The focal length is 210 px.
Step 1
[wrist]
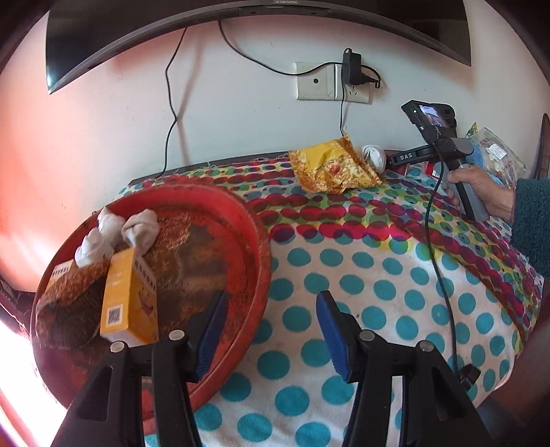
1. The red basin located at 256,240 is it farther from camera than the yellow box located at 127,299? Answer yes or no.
yes
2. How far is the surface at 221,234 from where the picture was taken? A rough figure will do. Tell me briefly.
Depth: 25 centimeters.
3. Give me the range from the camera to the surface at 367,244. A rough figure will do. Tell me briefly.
Roughly 22 centimeters.
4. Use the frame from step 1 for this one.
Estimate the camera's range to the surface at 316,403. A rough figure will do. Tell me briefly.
Looks like 11 centimeters.
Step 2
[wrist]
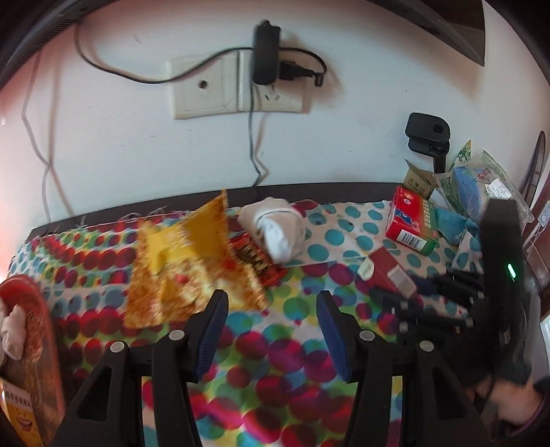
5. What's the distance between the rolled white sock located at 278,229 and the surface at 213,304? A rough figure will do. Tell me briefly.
About 10 centimeters, straight-line.
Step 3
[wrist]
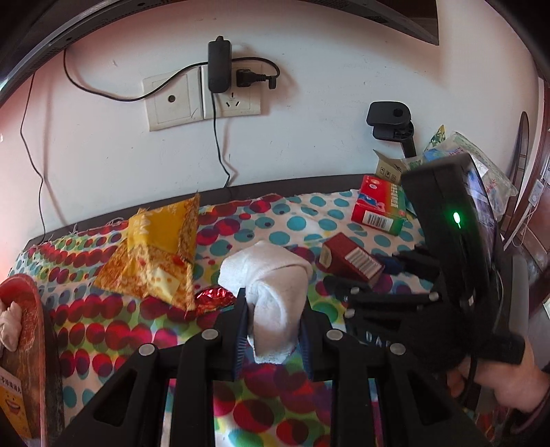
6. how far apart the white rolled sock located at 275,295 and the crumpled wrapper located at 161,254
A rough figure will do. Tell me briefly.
They're about 12 centimeters apart.
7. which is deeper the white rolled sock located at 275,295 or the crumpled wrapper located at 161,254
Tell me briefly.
It would be the crumpled wrapper.
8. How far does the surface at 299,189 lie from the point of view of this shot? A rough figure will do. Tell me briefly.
Its depth is about 34 centimeters.
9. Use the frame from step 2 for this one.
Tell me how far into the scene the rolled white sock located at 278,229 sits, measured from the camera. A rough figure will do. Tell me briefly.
The rolled white sock located at 278,229 sits about 19 centimeters away.
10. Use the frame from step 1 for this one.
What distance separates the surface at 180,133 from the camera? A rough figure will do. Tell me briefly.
About 39 centimeters from the camera.
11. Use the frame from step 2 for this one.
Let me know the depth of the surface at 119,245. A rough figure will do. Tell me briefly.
It's roughly 23 centimeters from the lens.
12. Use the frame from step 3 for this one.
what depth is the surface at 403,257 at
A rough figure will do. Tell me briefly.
Its depth is about 17 centimeters.
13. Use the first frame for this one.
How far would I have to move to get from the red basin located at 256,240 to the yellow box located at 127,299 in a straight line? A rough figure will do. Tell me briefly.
12 centimeters
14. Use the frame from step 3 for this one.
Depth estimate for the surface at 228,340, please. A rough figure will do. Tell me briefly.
Estimated at 7 centimeters.
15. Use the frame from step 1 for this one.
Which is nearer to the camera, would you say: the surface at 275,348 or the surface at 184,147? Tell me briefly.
Should be the surface at 275,348.
